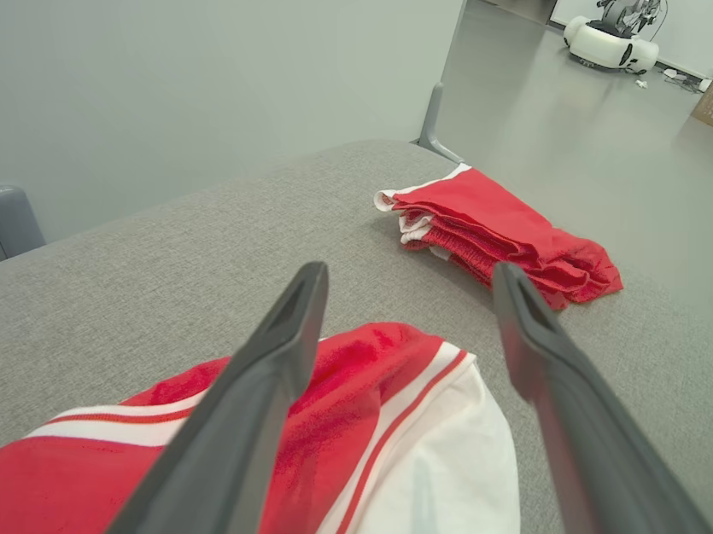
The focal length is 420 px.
**Which is nearer in depth, the surface at [648, 291] or the surface at [226, 302]? Use a full sentence.**
Between the surface at [226, 302] and the surface at [648, 291], the nearer to the camera turns out to be the surface at [226, 302].

**Depth estimate for the surface at [448, 272], please. Use inches. Use a full sentence.**
Relative to the camera, the surface at [448, 272] sits at a depth of 12.8 inches.

**What is the depth value of the surface at [583, 159]? Use inches. Use a full sentence.**
The surface at [583, 159] lies at roughly 61.6 inches from the camera.

